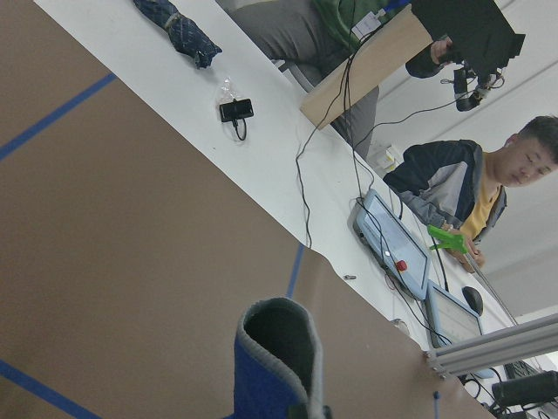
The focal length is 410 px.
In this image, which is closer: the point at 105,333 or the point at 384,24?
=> point at 105,333
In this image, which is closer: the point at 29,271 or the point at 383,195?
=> point at 29,271
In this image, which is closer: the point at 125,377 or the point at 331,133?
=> point at 125,377
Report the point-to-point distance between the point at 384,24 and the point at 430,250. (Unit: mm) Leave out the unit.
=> 750
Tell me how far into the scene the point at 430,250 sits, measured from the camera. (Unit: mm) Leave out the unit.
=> 1409
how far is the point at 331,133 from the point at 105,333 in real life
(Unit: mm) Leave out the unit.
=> 1032
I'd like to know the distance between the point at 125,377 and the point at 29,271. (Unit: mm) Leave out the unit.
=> 141
